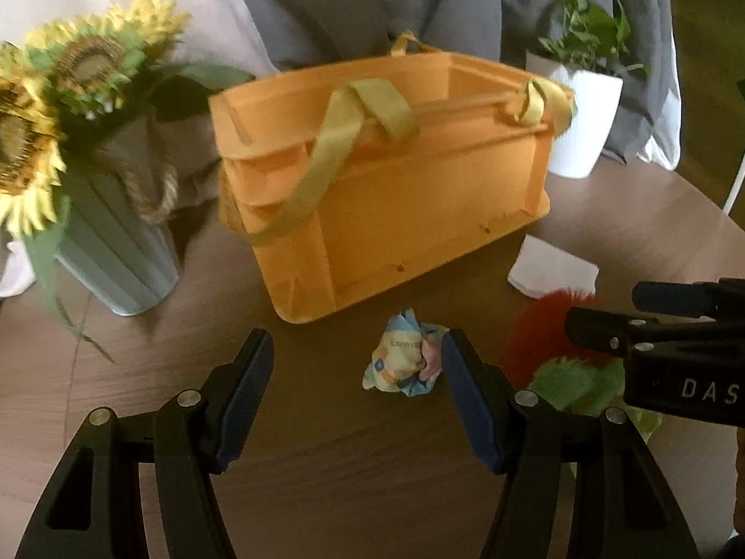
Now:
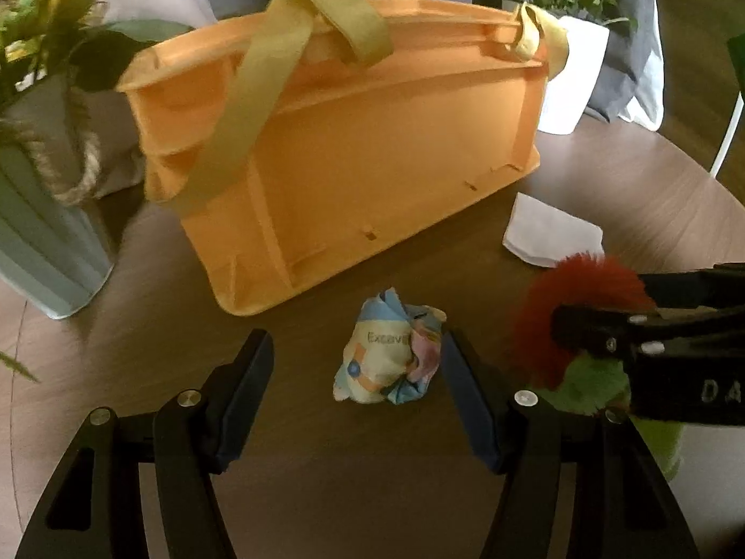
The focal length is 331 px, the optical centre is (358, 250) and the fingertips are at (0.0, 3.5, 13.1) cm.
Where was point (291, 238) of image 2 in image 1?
[339, 267]
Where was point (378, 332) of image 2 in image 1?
[398, 339]
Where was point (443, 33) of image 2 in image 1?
[462, 111]
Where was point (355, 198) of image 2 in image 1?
[390, 239]
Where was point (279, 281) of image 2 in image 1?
[327, 298]
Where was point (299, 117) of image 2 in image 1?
[350, 182]
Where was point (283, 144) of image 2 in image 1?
[337, 199]
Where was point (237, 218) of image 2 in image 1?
[298, 250]
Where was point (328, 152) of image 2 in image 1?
[370, 204]
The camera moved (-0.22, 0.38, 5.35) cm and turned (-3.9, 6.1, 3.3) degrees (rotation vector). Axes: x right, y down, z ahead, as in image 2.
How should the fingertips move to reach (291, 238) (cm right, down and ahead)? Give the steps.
In image 1: (339, 267)
Lens distortion: small
Without the rotation = (339, 267) rotated by (3.9, -6.1, -3.3) degrees = (304, 247)
Parallax in x = 304 - 291 = 13 px
Pixels from centre = 304 - 358 = -54 px
Depth = (focal length * move right - pixels from centre * move ahead) / parallax = (331 * (-0.22) - (-54) * 5.35) / 13 = (-72.82 - (-288.9)) / 13 = 216.08 / 13 = 16.6 cm
Right of the camera = (x - centre x) * depth / focal length = (291 - 358) * 16.6 / 331 = -3.4 cm
Down from the camera = (y - centre y) * depth / focal length = (238 - 250) * 16.6 / 331 = -0.6 cm
Offset = (right, down, depth) - fingertips = (-3.4, -0.6, 16.6) - (0.0, 3.5, 13.1) = (-3.4, -4.1, 3.5) cm
Is that point where the fingertips would close? no
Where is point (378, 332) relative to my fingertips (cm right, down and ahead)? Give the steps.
In image 1: (398, 339)
Lens distortion: too large to triangulate
Estimated depth: about 12.8 cm
Right of the camera = (x - centre x) * depth / focal length = (378 - 358) * 12.8 / 331 = 0.8 cm
Down from the camera = (y - centre y) * depth / focal length = (332 - 250) * 12.8 / 331 = 3.2 cm
Offset = (right, down, depth) - fingertips = (0.8, 3.2, 12.8) - (0.0, 3.5, 13.1) = (0.8, -0.3, -0.3) cm
Is that point where the fingertips would close? yes
